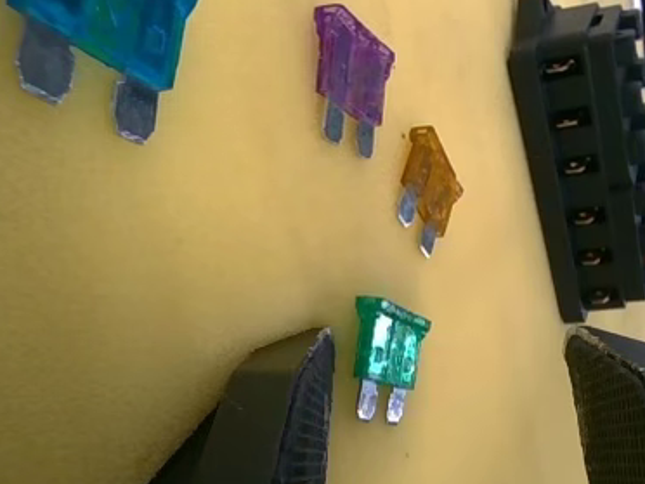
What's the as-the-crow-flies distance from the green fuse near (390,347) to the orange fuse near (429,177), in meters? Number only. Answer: 0.040
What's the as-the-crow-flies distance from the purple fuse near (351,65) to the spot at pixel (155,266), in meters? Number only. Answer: 0.053
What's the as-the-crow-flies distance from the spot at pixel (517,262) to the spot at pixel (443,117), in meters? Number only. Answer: 0.058
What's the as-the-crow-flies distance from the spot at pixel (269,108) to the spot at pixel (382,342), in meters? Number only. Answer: 0.041
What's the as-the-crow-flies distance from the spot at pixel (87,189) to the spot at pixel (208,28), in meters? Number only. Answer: 0.030
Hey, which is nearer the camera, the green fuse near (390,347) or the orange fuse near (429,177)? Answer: green fuse
